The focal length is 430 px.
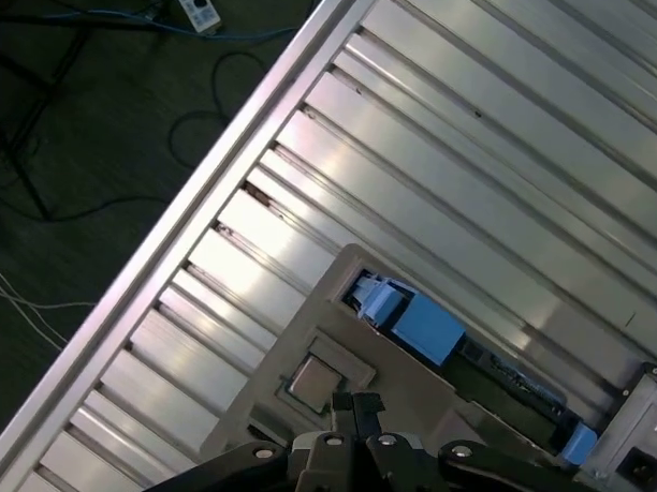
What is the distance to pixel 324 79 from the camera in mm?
351

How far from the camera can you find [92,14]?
115.3cm

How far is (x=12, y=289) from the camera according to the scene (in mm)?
1164

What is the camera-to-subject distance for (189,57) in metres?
1.187

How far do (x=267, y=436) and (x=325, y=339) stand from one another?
8.2 centimetres

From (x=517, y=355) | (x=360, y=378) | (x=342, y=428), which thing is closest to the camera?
(x=342, y=428)

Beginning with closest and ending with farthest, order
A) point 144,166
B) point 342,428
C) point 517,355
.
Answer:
point 342,428 → point 517,355 → point 144,166

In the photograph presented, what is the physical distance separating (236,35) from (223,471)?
1.299 m

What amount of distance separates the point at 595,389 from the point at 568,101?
0.239m

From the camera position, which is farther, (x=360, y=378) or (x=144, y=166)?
(x=144, y=166)

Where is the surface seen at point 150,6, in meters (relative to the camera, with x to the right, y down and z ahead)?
(-0.489, -0.659, 1.161)

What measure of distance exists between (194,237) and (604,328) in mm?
343

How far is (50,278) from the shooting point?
1166 millimetres

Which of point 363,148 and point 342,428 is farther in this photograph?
point 363,148

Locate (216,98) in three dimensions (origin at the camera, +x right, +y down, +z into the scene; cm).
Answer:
(-31.4, -41.5, 119.0)

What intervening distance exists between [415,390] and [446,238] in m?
0.123

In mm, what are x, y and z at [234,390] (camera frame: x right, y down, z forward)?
(-75, 116, 338)

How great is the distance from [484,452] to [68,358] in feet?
1.112

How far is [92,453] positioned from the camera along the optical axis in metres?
0.335

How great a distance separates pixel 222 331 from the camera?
0.341 metres

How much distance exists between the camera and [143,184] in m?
1.175

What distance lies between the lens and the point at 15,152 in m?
1.166

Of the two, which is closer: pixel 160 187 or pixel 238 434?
pixel 238 434
